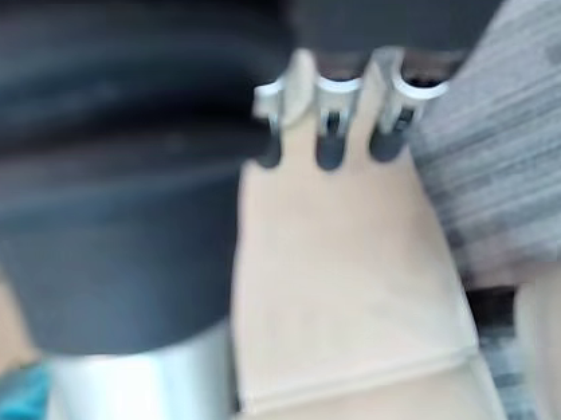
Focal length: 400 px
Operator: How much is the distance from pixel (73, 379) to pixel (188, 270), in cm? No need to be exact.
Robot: 3 cm or so.
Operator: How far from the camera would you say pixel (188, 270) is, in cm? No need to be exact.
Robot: About 5 cm.
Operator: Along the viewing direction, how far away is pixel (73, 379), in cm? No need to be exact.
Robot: 6 cm from the camera.
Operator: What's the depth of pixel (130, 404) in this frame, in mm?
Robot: That's 59 mm.
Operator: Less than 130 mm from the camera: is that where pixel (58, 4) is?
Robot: Yep.
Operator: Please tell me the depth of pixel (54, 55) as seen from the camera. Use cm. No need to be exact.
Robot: Roughly 5 cm.
